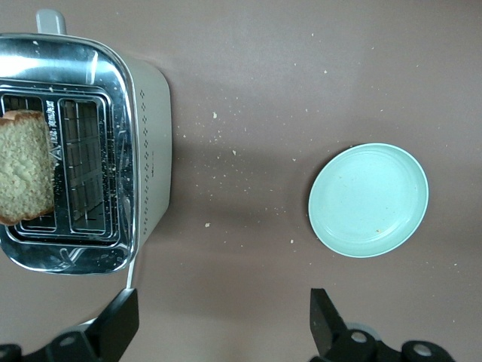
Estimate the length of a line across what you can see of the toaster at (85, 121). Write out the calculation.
Physical size ≈ 24.1 cm
Endpoints: (85, 39), (85, 274)
Apparent size = 274 - 39 = 235 px
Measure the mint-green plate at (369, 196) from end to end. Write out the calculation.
Physical size ≈ 19.7 cm
Endpoints: (309, 200), (427, 200)
Apparent size = 427 - 309 = 118 px
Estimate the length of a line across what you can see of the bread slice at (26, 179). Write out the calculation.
Physical size ≈ 10.7 cm
Endpoints: (26, 110), (26, 219)
Apparent size = 219 - 110 = 109 px
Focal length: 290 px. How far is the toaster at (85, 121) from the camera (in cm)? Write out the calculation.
Depth = focal length · physical size / apparent size = 290 · 24.1 / 235 = 29.7 cm
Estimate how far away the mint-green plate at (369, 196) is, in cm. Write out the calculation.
Depth = focal length · physical size / apparent size = 290 · 19.7 / 118 = 48.4 cm
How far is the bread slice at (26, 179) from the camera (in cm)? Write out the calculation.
Depth = focal length · physical size / apparent size = 290 · 10.7 / 109 = 28.5 cm
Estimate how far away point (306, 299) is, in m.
0.555
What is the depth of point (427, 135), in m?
0.473
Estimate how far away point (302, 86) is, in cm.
44.9
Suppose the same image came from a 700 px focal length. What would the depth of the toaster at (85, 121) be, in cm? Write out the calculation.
Depth = focal length · physical size / apparent size = 700 · 24.1 / 235 = 71.8 cm
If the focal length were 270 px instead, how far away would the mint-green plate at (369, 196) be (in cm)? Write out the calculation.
Depth = focal length · physical size / apparent size = 270 · 19.7 / 118 = 45.1 cm
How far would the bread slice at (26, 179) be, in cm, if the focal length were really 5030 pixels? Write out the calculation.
Depth = focal length · physical size / apparent size = 5030 · 10.7 / 109 = 493.8 cm
